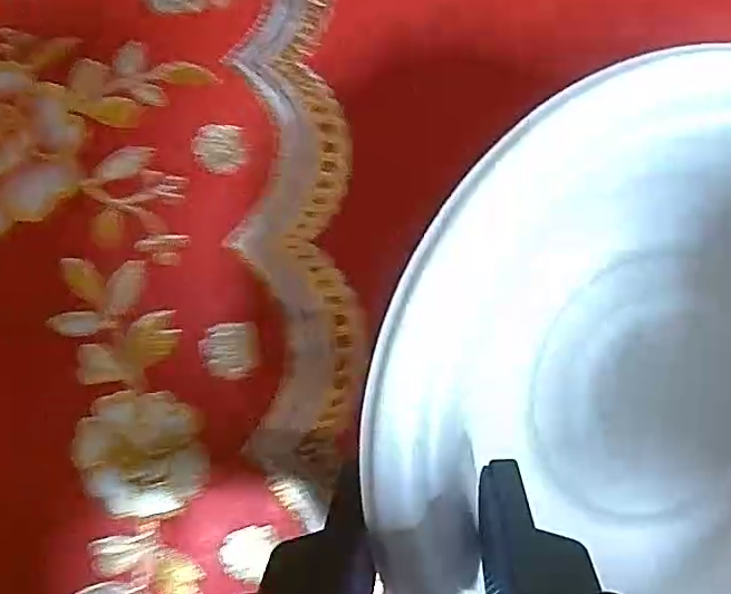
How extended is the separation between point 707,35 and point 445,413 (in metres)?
0.166

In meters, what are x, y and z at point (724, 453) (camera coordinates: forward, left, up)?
(0.141, -0.082, -0.036)

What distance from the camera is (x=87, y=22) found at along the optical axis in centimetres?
15.3

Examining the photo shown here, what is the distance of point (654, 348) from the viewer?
0.458 ft

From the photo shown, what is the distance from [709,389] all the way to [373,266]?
82 mm

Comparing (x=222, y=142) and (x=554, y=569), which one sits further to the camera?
(x=222, y=142)

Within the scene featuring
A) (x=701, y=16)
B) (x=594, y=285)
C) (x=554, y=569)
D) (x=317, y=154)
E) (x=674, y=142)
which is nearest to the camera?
(x=554, y=569)

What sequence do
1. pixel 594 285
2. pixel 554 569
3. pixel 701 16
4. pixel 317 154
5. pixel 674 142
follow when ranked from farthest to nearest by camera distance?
pixel 701 16 → pixel 317 154 → pixel 594 285 → pixel 674 142 → pixel 554 569

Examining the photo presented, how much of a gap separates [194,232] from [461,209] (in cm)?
7.5

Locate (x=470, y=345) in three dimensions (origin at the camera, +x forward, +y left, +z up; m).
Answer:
(0.108, -0.016, -0.008)

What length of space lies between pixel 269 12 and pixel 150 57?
3.2 centimetres

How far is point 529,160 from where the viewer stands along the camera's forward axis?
0.096 meters

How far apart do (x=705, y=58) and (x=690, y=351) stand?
0.231 ft

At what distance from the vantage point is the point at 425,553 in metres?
0.101

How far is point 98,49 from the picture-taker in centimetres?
15.2

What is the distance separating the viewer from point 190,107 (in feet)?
0.507

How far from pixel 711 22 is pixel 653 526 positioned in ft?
0.523

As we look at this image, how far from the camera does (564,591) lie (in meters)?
0.081

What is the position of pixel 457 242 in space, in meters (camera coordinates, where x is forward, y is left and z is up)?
(0.096, -0.013, 0.008)

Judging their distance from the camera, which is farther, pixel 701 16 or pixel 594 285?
pixel 701 16

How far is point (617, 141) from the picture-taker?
0.103 meters

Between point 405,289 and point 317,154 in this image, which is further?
point 317,154

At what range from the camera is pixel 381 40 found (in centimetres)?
16.7
